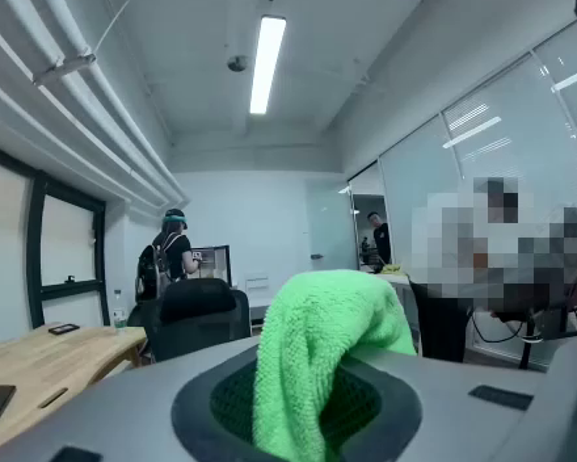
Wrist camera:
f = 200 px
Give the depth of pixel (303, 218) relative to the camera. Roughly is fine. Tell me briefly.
Roughly 3.4 meters from the viewpoint.
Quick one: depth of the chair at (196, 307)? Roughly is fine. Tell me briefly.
Estimated at 0.9 meters.
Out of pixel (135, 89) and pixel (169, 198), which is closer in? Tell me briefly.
The nearer one is pixel (135, 89).
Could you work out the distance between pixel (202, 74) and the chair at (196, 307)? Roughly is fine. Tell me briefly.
Roughly 2.6 meters in a straight line.
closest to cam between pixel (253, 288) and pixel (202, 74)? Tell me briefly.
It looks like pixel (202, 74) is nearer.
